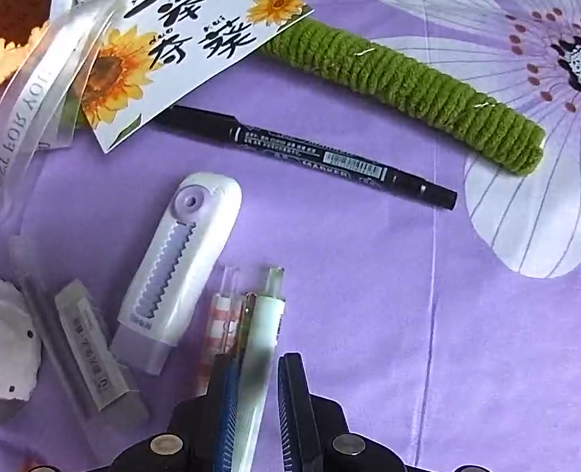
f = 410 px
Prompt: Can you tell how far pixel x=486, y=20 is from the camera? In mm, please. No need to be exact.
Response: 186 millimetres

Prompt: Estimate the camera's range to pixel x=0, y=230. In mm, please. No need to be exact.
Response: 187 millimetres

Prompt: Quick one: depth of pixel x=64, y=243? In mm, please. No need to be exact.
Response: 174 millimetres

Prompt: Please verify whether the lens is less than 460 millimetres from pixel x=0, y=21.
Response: yes

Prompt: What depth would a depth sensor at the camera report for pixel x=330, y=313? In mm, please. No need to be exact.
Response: 142 millimetres

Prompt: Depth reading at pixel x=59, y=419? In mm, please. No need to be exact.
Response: 140 millimetres

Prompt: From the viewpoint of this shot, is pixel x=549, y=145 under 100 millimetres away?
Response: no

